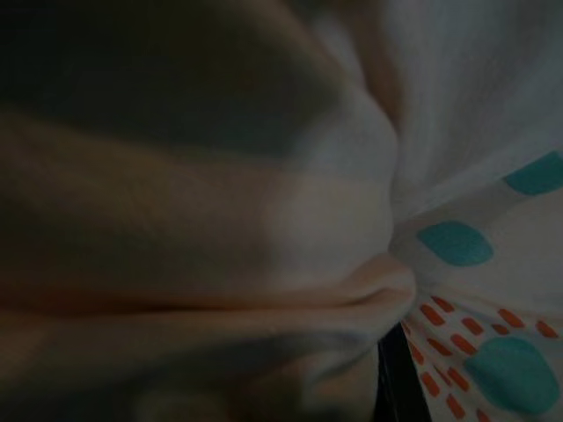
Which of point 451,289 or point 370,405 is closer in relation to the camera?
point 370,405

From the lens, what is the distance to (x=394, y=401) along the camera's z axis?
2.87 inches

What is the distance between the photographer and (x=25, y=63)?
5.3 centimetres

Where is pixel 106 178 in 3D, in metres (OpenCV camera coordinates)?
(-0.029, -0.005, 0.058)

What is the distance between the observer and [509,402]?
94 millimetres

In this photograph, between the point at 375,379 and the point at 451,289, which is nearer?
the point at 375,379

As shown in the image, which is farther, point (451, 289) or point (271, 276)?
point (451, 289)

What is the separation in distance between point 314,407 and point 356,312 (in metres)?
0.018

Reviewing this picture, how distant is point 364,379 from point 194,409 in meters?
0.031

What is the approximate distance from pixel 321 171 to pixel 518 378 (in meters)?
0.083

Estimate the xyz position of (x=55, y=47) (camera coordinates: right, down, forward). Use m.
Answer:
(-0.034, -0.024, 0.053)

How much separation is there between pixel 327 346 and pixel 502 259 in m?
0.061

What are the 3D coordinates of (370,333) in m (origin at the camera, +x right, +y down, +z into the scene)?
(0.015, 0.022, 0.064)

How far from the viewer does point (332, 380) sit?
0.064 m

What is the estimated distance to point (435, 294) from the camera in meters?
0.100

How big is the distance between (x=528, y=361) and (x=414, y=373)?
52 mm

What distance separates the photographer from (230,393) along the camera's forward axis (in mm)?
62

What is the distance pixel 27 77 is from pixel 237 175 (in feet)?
0.113

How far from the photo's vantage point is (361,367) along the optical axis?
6.7 cm

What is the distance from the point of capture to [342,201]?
6.4 centimetres

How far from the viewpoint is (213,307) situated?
0.208 ft
